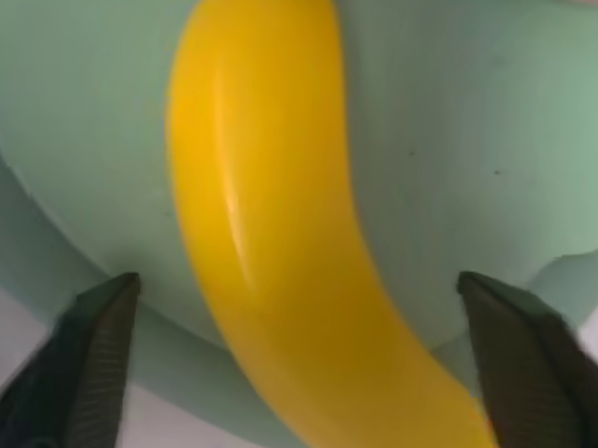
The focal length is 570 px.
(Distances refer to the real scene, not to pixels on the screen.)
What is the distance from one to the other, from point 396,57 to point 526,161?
0.05 metres

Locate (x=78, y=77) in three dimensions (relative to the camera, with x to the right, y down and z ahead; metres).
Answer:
(-0.048, -0.032, 0.123)

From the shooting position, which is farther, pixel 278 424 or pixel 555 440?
pixel 278 424

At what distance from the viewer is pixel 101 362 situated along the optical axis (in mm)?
95

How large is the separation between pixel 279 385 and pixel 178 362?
33 mm

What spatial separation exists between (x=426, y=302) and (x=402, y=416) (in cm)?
4.0

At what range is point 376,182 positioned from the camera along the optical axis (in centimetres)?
14.5

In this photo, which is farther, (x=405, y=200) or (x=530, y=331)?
(x=405, y=200)

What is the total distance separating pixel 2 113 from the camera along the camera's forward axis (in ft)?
0.39

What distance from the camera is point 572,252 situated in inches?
6.53

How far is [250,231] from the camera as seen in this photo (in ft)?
0.37

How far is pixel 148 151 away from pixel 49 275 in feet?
0.12

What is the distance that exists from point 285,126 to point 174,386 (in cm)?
7.0

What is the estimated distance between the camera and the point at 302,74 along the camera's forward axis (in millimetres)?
116

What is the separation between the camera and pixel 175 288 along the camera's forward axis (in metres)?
0.14

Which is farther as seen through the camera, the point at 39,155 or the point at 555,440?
the point at 39,155

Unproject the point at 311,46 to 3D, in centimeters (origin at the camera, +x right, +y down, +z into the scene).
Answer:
(0.2, -3.6, 11.8)

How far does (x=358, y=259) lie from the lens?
119 mm

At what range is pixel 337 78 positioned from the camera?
121 millimetres

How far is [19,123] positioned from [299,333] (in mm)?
76

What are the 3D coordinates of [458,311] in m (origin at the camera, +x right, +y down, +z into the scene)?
(0.043, 0.024, 0.157)
